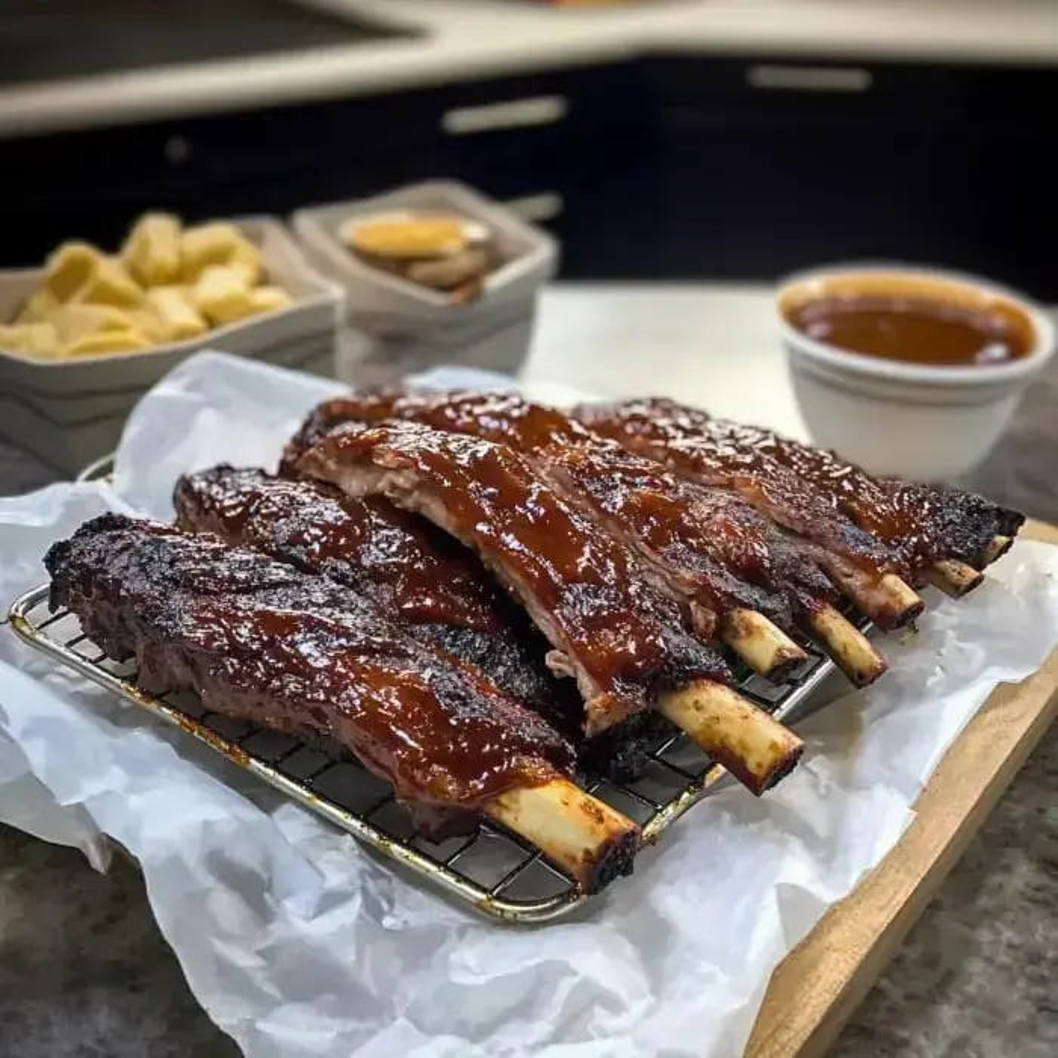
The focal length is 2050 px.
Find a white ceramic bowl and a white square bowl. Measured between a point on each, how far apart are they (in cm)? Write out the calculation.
White ceramic bowl: pixel (907, 392), depth: about 74.3 cm
White square bowl: pixel (419, 310), depth: about 82.2 cm
Gap in the image plane: about 18.5 cm
Depth gap = 82.2 - 74.3 = 7.9 cm
Total distance = sqrt(gap in the image plane^2 + depth gap^2) = sqrt(18.5^2 + 7.9^2) = 20.1 cm
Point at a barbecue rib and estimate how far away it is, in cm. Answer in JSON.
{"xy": [652, 523], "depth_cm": 60.9}
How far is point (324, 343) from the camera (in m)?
0.799
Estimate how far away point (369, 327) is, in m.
0.840
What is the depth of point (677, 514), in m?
0.612
